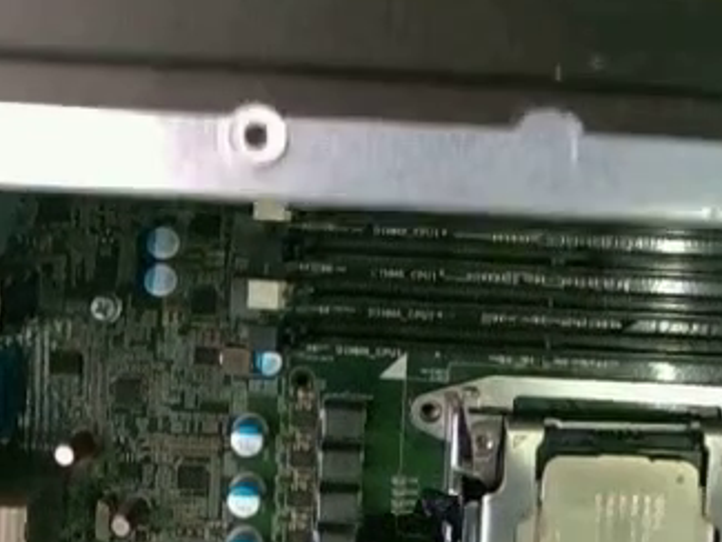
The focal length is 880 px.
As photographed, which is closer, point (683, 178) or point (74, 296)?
point (683, 178)

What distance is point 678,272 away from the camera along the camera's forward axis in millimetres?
222

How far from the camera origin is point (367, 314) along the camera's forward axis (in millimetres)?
221

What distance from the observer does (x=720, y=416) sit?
0.226 metres

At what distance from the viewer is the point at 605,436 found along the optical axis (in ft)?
0.729

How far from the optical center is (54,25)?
67mm

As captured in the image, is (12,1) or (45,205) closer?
(12,1)

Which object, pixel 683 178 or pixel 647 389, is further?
pixel 647 389

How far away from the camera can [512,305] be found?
0.726 ft

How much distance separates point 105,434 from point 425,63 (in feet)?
0.591

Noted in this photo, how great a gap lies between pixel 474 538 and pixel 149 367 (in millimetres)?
91

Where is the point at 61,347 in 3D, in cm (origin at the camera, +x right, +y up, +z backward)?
(-7.5, -1.9, -22.1)

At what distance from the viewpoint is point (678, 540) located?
8.76 inches

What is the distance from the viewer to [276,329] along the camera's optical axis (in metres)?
0.209

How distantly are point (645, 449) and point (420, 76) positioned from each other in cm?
17.8

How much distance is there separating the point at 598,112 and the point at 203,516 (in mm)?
183

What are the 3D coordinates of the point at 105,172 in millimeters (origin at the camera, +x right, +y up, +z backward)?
(-20, 8, -69)

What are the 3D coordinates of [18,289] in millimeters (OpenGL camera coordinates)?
(-80, -4, -206)

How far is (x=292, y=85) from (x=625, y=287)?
17.1cm

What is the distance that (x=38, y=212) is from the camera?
8.55 inches

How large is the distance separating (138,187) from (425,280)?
0.510ft
